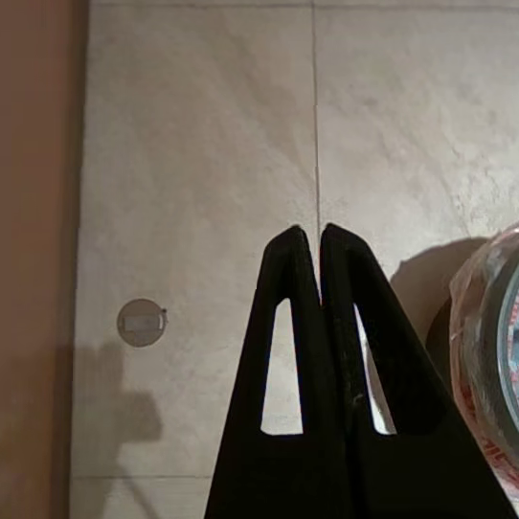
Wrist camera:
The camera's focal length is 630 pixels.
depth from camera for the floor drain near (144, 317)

The camera is 782 millimetres from the floor drain near (144, 317).

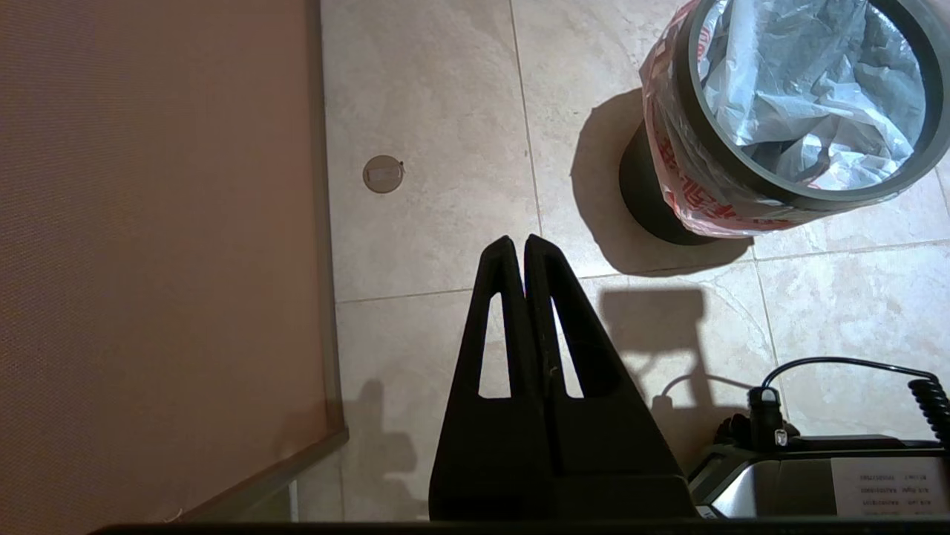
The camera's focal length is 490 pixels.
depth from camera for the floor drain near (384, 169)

The camera is 723 millimetres from the floor drain near (384, 169).

